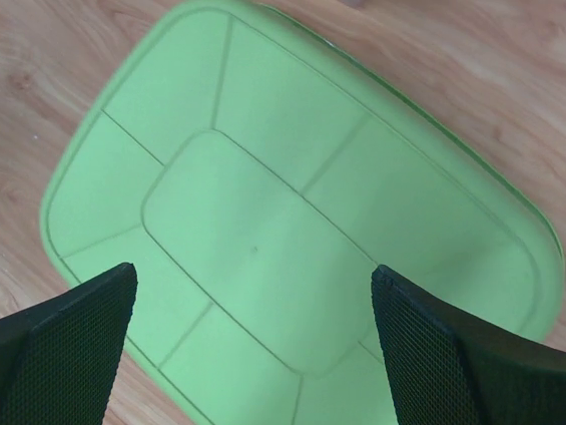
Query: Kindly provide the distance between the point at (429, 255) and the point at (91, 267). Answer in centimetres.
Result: 22.4 centimetres
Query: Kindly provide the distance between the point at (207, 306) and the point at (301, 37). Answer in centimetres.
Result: 17.8 centimetres
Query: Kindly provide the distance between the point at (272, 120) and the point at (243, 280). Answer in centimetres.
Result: 10.1 centimetres
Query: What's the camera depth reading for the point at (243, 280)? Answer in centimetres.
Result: 27.2 centimetres
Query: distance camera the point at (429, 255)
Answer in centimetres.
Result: 24.4 centimetres
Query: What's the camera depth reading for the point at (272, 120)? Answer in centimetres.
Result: 26.5 centimetres
